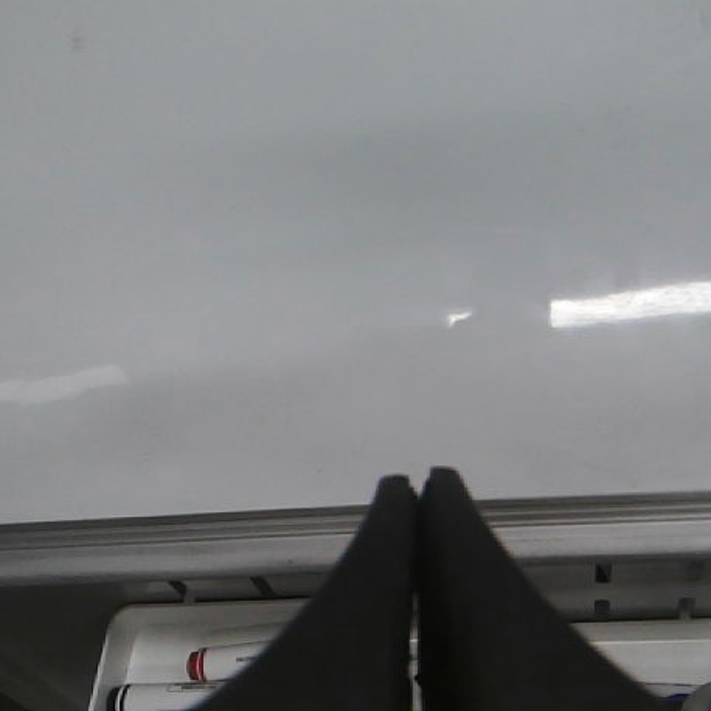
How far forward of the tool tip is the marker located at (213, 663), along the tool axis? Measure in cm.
That'd be 18.1 cm.

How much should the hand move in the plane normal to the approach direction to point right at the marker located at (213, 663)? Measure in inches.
It's 3.9 in left and 8.0 in down.

